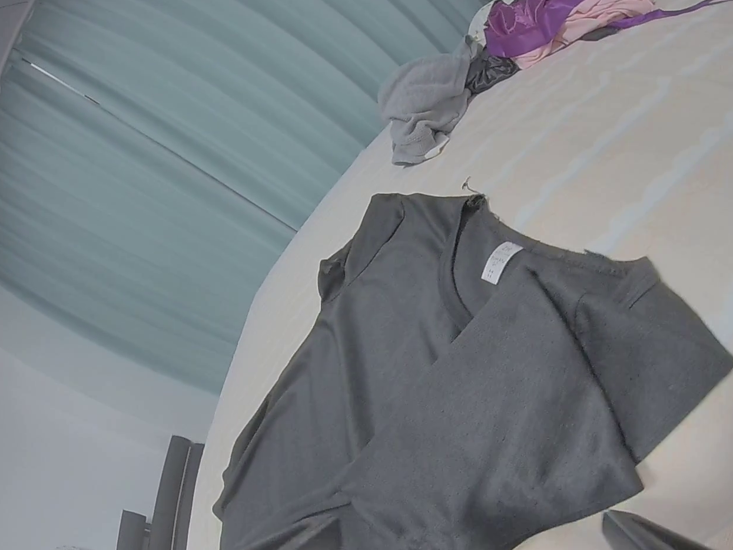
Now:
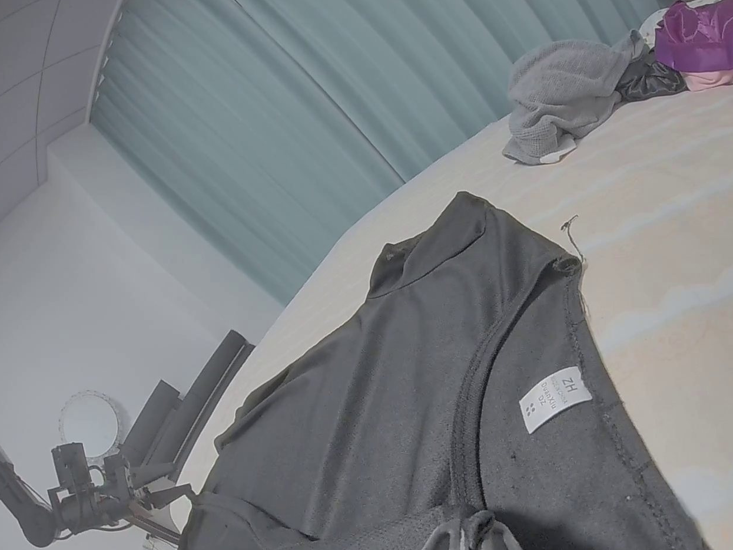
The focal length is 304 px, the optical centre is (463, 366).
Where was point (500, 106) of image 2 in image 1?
[362, 134]
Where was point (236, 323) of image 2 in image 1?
[176, 428]
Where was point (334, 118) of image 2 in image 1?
[212, 190]
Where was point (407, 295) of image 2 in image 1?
[358, 284]
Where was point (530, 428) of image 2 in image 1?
[495, 281]
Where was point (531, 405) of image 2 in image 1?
[490, 271]
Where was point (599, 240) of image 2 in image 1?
[491, 182]
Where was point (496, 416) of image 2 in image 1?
[470, 292]
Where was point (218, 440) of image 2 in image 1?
[216, 507]
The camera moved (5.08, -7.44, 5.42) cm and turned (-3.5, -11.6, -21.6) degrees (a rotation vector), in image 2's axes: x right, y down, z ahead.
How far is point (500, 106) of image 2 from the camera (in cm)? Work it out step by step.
Match in image 1: (362, 134)
Lens distortion: too large to triangulate
Depth ≈ 115.6 cm
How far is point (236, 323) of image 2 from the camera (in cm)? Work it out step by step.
Match in image 1: (176, 428)
Lens distortion: too large to triangulate
Depth ≈ 207.6 cm
